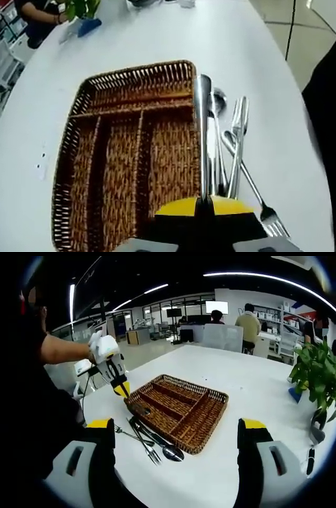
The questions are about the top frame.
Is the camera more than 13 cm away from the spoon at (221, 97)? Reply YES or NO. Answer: YES
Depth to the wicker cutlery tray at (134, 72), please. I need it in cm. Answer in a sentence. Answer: The wicker cutlery tray at (134, 72) appears at a camera distance of 33.1 cm.
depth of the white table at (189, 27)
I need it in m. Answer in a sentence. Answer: The distance from the camera to the white table at (189, 27) is 0.440 m.
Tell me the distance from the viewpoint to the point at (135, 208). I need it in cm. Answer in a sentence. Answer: From where the picture was taken, the point at (135, 208) is about 20.8 cm away.
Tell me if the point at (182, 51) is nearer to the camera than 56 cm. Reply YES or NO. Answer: YES
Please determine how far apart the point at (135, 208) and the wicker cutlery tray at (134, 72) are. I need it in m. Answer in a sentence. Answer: Going straight from the point at (135, 208) to the wicker cutlery tray at (134, 72) covers 0.246 m.
